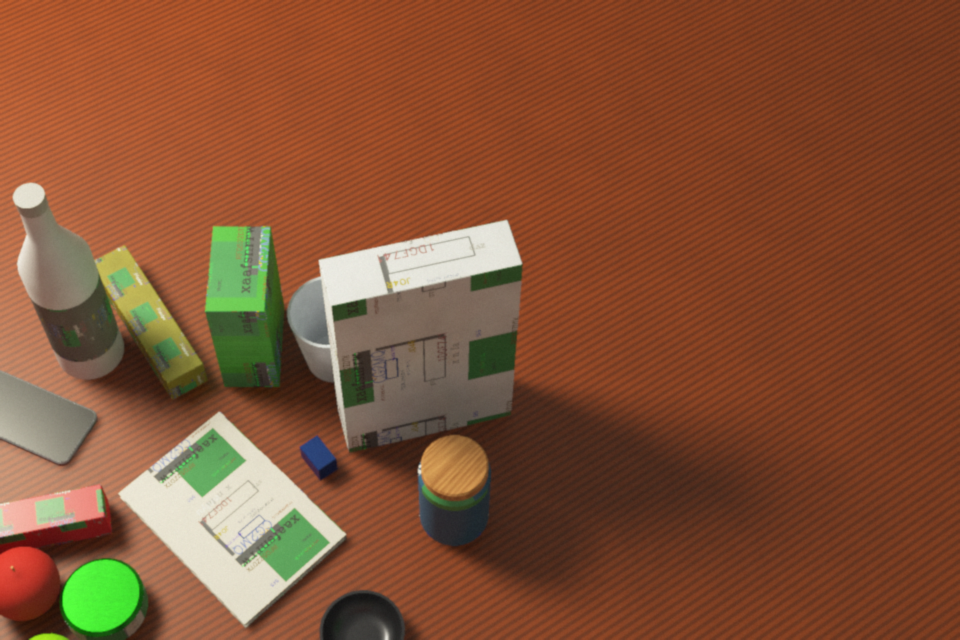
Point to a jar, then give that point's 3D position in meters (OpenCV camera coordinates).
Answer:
(454,490), at (-0.025, 0.170, 1.513)

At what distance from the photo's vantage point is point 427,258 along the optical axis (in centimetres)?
143.9

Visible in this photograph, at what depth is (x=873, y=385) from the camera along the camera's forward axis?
1.730 m

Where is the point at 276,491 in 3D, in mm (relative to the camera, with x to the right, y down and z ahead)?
(-219, 185, 1635)

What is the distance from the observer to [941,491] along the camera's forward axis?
166.3cm

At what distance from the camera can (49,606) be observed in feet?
5.064

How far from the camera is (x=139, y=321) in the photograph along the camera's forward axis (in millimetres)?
1709

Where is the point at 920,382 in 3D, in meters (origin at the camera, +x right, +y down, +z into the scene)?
(0.504, 0.071, 1.733)

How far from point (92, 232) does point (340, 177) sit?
12.02 inches

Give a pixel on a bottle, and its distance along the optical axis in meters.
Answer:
(66, 290), 1.560 meters

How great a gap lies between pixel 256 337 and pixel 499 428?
11.39 inches

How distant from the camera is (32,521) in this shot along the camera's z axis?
62.00 inches

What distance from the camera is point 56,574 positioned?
1.547 m

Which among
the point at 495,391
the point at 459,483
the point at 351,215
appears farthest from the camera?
the point at 351,215

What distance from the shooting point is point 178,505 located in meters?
1.624

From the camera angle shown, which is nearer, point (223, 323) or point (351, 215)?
point (223, 323)

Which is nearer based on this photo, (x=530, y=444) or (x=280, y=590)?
(x=280, y=590)

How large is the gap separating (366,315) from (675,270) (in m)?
0.504

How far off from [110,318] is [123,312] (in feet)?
0.163
